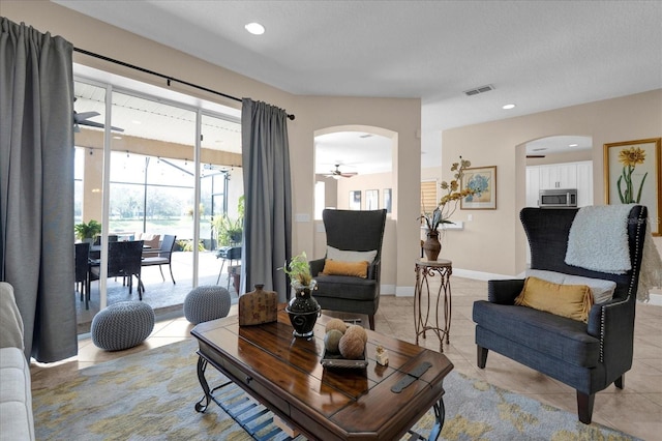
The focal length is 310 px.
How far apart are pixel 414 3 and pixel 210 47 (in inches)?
77.0

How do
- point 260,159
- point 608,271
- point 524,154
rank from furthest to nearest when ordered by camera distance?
point 524,154 → point 260,159 → point 608,271

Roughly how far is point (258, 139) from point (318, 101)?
3.87 feet

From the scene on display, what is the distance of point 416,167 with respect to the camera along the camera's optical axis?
14.3 ft

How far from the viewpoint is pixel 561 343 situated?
1.71 m

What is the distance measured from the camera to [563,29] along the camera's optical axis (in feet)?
9.02

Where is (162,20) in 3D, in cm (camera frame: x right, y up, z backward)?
(-143, 171, -265)

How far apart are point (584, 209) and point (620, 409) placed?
1268mm

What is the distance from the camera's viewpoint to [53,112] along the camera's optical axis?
226 cm

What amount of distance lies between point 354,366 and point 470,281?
4.82m

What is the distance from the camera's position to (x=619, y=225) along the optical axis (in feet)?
6.47

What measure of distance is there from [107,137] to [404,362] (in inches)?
125

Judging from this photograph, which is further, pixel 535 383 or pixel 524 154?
pixel 524 154

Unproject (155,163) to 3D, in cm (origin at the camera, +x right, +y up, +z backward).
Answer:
(-198, 65, -351)

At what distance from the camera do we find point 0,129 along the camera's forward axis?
2066 millimetres

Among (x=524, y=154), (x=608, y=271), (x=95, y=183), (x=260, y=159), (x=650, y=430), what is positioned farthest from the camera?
(x=524, y=154)

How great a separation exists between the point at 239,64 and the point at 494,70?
9.47ft

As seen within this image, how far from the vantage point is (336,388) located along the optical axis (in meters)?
1.14

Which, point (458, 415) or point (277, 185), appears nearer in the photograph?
point (458, 415)

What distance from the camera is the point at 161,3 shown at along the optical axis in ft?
8.02

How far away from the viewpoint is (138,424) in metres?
1.63

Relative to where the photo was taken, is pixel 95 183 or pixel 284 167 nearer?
pixel 95 183

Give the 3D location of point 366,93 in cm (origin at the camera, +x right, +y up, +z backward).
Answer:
(49, 173, -423)
